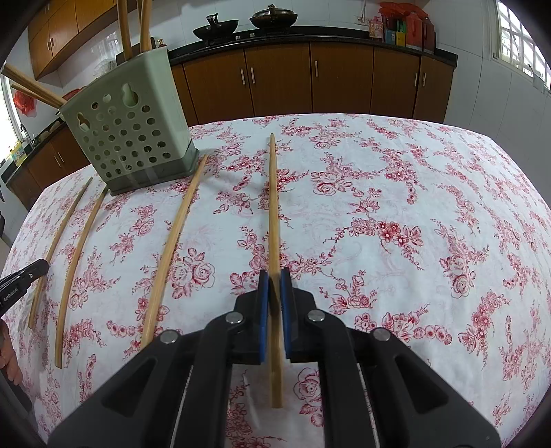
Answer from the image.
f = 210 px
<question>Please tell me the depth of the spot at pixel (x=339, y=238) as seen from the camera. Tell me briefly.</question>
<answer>About 5.7 inches.</answer>
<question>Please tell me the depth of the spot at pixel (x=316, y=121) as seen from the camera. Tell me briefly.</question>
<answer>About 10.7 inches.</answer>
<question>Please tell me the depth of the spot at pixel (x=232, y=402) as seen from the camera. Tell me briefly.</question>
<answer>About 3.2 inches.</answer>
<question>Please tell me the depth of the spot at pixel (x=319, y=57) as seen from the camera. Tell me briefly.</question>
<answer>About 36.6 inches.</answer>
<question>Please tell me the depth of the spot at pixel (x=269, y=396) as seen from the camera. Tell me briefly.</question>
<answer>About 3.3 inches.</answer>
